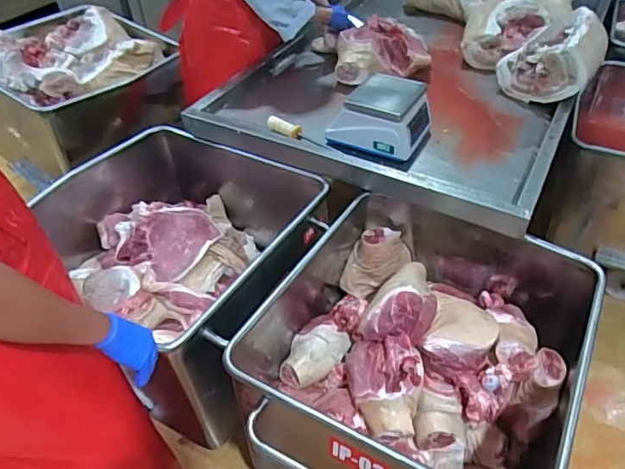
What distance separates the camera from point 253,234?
1751 mm

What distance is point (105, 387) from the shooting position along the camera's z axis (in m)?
0.966

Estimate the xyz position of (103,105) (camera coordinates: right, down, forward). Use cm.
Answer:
(-76.3, -47.3, 196.2)

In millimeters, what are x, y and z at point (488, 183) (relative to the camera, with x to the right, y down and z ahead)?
(471, -136, 1352)

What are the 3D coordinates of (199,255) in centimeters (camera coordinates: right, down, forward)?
(-31.2, 5.8, 146.5)

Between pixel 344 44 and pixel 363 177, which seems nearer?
pixel 363 177

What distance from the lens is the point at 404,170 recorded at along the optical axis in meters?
1.377

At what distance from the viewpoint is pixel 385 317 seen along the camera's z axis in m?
1.119

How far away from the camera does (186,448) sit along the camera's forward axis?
5.061ft

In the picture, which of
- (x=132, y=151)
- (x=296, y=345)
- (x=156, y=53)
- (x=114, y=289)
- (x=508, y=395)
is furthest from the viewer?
(x=156, y=53)

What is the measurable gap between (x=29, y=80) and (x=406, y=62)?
125.8cm

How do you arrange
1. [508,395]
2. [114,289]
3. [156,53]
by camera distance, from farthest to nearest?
[156,53], [114,289], [508,395]

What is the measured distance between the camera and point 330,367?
1237mm

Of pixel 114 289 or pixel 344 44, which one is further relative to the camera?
pixel 344 44

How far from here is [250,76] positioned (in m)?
1.719

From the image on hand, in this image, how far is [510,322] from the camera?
47.48 inches

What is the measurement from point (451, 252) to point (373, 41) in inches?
29.31

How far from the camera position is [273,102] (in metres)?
1.795

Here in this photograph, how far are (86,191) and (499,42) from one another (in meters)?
1.413

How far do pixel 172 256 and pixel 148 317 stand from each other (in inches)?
6.85

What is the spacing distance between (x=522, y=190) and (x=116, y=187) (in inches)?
46.53

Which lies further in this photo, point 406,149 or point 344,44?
point 344,44

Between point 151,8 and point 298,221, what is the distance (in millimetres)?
1814
